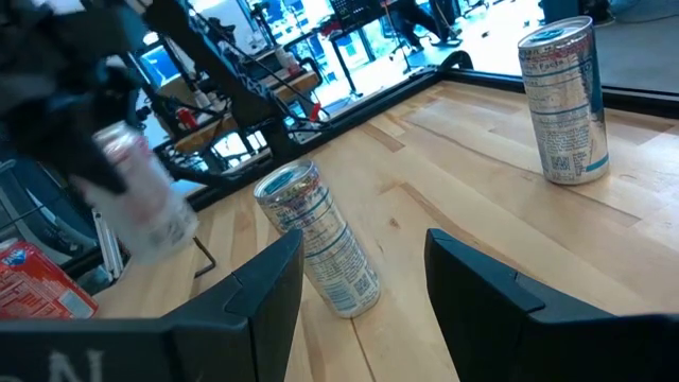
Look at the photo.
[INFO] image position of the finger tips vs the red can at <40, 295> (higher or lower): higher
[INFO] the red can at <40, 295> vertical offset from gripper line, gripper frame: down 174 millimeters
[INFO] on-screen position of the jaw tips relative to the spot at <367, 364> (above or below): above
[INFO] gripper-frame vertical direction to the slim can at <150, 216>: down
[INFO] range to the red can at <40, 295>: 360 millimeters
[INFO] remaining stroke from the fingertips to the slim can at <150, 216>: 176 millimeters
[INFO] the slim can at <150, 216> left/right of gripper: left
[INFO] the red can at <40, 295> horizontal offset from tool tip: left 326 millimeters
